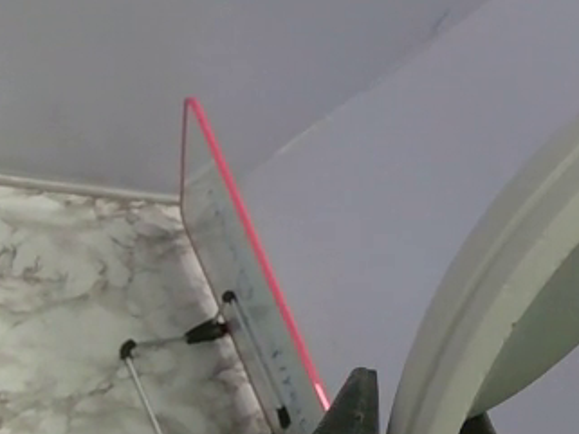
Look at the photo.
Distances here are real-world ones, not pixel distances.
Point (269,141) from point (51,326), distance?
37.2 centimeters.
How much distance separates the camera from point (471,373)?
9.1 centimeters.
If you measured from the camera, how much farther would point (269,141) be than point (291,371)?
33.4 centimeters.
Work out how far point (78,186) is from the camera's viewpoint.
96.0 centimeters.
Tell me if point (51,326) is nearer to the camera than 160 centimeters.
Yes.
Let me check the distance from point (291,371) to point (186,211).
30.4 centimeters.
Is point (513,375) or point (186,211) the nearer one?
Point (513,375).
